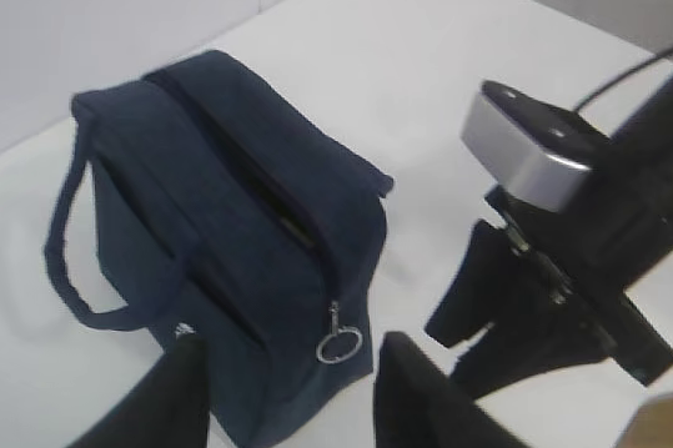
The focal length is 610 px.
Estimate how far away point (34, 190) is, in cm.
57.0
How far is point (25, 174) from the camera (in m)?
0.58
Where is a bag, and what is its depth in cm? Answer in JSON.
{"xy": [241, 221], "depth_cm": 31.9}
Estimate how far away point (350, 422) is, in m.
0.44
